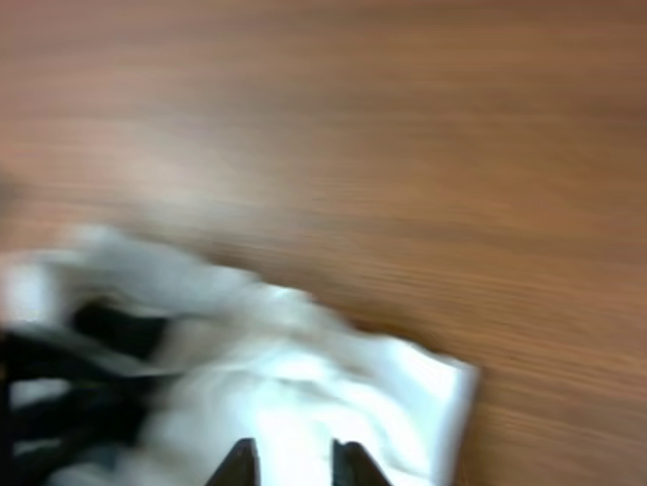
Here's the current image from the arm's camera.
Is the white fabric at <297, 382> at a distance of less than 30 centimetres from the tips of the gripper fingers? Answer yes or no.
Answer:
Yes.
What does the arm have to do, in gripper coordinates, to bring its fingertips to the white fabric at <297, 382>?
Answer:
Left by 0.5 centimetres, then down by 7.1 centimetres, then forward by 12.2 centimetres.
